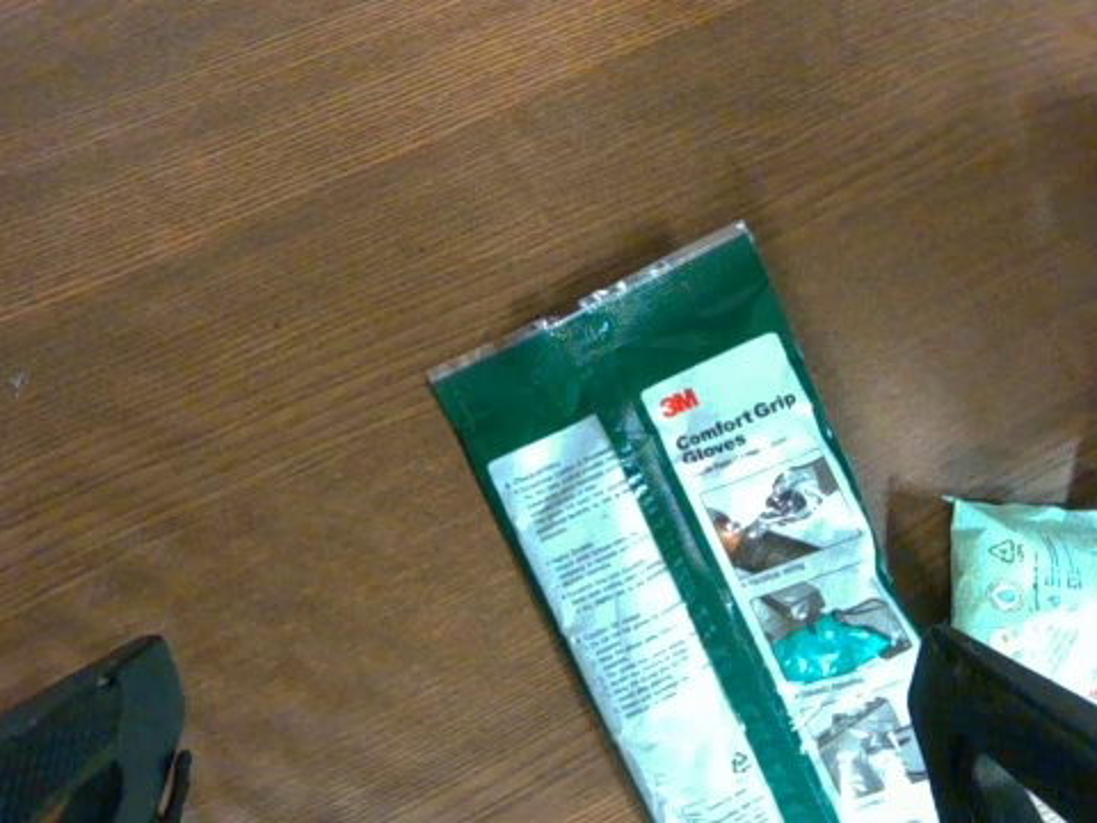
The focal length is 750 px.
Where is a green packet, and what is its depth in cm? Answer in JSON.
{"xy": [663, 472], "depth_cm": 30.2}
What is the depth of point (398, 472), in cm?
31.1
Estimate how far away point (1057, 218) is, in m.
0.338
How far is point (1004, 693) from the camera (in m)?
0.078
